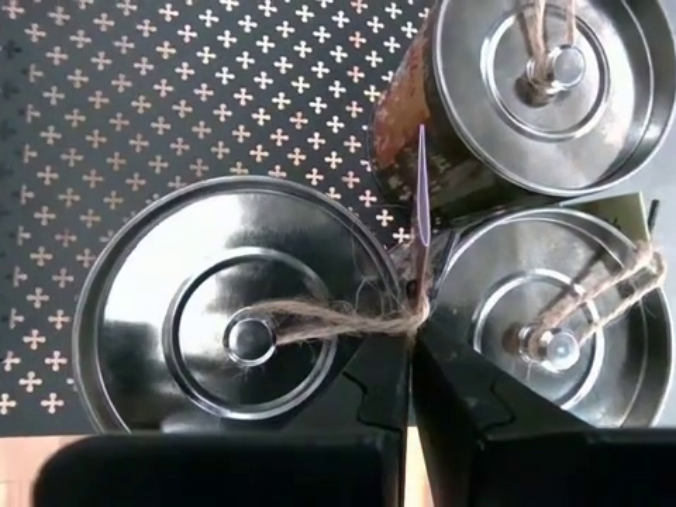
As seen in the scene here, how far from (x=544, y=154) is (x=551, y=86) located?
0.059 feet

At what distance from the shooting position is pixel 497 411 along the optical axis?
6.0 centimetres

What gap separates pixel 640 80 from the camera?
12.1cm

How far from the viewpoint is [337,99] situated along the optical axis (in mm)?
201

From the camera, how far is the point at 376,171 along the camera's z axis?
19.8 cm

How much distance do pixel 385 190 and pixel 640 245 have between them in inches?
4.11

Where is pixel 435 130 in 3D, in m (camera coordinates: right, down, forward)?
(0.028, -0.035, 0.127)

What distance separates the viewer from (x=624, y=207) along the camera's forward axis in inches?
4.95

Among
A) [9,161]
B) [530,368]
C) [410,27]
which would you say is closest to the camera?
[530,368]

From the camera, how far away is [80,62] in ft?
0.616

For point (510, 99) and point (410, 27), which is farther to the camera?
point (410, 27)

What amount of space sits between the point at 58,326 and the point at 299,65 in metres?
0.144

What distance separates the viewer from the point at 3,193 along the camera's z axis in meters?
0.182

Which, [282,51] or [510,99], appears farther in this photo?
[282,51]

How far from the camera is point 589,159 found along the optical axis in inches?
4.70

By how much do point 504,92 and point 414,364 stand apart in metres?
0.076

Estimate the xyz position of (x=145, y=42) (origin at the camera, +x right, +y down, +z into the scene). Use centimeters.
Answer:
(-7.8, -8.6, 19.2)
